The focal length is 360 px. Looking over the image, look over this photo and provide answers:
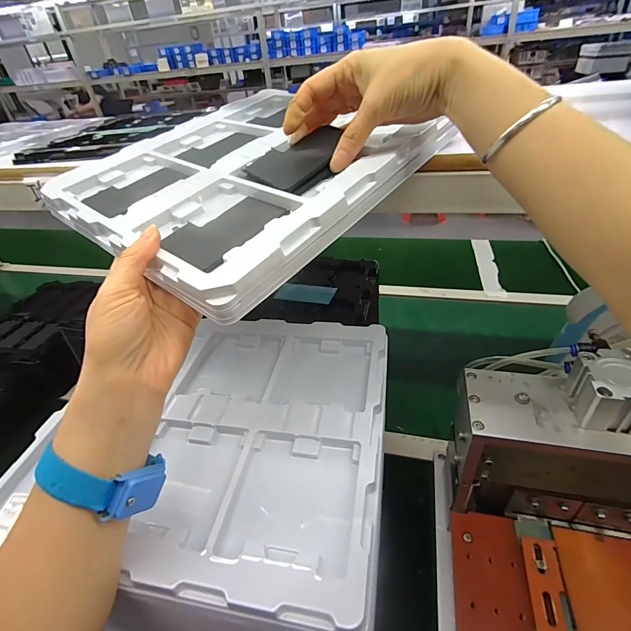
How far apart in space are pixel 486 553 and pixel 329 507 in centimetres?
20.0

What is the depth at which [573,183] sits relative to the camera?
0.220 meters

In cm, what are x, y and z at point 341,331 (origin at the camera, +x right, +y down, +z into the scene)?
(3.1, 1.9, 42.7)

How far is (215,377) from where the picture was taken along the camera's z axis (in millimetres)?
391

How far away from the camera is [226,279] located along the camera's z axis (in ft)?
0.718

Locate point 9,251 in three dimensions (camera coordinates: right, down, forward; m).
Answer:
(-1.072, -0.222, 1.273)

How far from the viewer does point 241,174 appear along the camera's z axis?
0.327 meters

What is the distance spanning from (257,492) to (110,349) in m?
0.162

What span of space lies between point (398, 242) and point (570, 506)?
0.861 m

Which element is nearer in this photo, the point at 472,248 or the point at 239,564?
the point at 239,564

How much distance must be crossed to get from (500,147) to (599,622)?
0.398 meters

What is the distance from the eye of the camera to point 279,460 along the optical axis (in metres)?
0.311

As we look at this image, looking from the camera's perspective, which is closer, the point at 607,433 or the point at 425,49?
the point at 425,49

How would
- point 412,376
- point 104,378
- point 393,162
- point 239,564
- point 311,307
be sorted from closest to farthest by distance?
point 104,378
point 239,564
point 393,162
point 311,307
point 412,376

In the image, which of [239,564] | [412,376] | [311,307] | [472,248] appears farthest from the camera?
[472,248]

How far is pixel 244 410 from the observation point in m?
0.349

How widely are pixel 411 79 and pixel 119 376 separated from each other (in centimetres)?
28.1

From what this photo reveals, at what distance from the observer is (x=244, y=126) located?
0.419 m

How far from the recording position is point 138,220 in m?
0.289

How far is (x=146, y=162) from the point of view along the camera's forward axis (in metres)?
0.383

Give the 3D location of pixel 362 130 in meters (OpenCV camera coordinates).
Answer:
(0.038, -0.148, 0.291)

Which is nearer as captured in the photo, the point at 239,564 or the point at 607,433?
the point at 239,564

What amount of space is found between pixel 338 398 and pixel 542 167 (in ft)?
0.794
